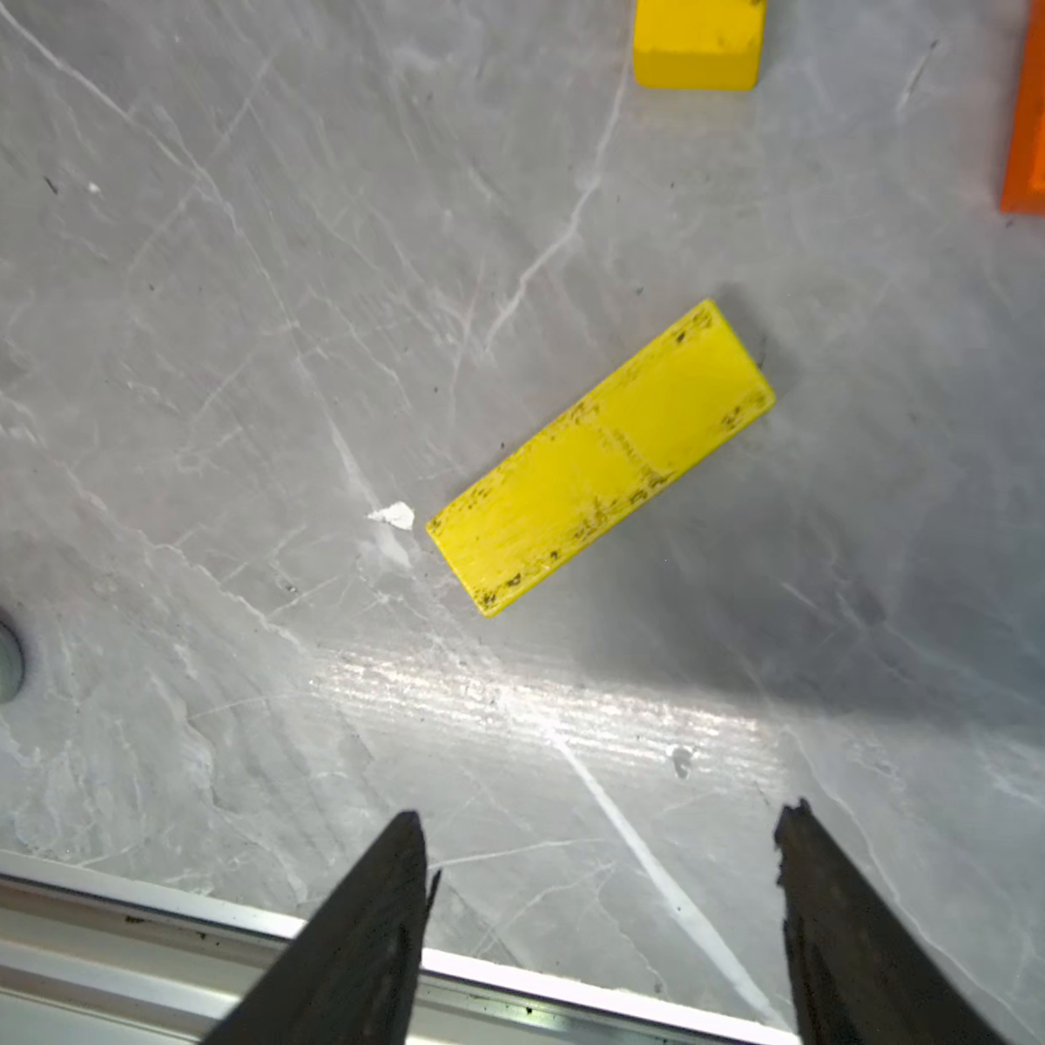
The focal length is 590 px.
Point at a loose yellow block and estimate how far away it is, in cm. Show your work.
Position in the image: (602, 457)
Edges: (452, 570), (745, 349)
Span in the image = √((745 − 452)² + (570 − 349)²) = 367 px
Actual span ≈ 9.0 cm
Distance from the camera = focal length × actual span ÷ span in the image = 590 × 9.0 ÷ 367 = 14.5 cm
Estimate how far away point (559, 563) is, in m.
0.150
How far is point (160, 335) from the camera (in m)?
0.173
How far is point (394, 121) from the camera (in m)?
0.159
